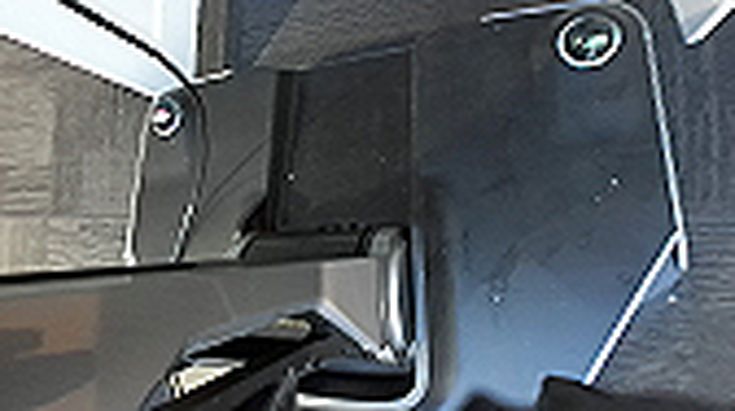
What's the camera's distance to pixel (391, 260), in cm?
34.0 cm
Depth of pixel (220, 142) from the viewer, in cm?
53.3 cm
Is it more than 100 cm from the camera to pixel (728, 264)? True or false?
false
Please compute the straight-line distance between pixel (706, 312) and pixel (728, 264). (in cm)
7.8 cm
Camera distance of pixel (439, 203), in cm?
41.3 cm
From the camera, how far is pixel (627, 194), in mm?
357 mm
